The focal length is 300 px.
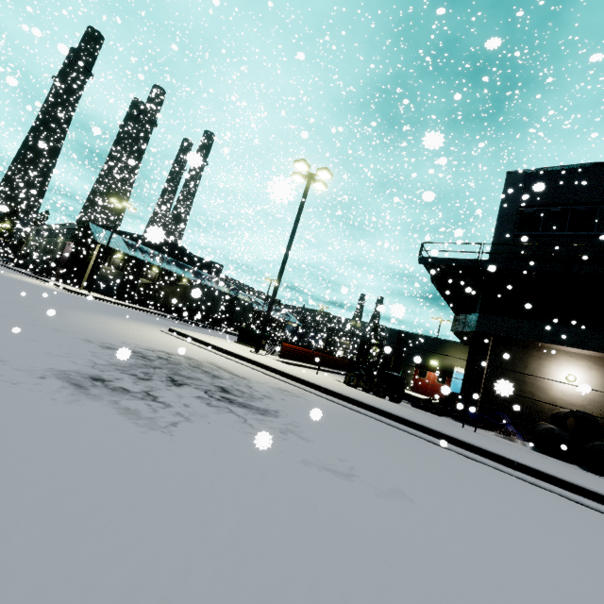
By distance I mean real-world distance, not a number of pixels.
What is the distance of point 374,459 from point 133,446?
3288 millimetres

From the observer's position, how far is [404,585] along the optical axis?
6.52ft

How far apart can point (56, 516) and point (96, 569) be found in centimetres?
48

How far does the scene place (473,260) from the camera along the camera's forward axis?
1570 centimetres

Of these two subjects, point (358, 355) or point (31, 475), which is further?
point (358, 355)

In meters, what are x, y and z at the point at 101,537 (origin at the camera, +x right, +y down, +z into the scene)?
(-1.11, 1.30, 1.67)

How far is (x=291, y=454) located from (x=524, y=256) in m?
19.2

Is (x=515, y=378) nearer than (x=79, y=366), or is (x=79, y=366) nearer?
(x=79, y=366)

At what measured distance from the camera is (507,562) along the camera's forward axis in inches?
104

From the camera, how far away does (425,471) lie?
15.2 ft

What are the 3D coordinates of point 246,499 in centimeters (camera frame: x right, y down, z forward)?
(-45, 160, 245)

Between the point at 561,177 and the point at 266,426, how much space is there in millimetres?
21891

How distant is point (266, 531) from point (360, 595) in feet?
2.27

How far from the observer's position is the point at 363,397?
9742 mm

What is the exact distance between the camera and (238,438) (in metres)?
3.73

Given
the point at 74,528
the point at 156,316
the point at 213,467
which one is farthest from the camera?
the point at 156,316

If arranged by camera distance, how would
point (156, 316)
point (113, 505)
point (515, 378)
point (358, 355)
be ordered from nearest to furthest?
point (113, 505) < point (358, 355) < point (515, 378) < point (156, 316)

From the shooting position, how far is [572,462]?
397 inches

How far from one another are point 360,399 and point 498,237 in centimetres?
1532

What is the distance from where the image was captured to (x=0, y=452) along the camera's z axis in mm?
2145

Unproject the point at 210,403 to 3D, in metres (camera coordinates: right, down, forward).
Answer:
(-1.48, 1.65, 4.91)

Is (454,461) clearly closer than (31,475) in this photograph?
No

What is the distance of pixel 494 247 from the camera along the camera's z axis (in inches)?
711
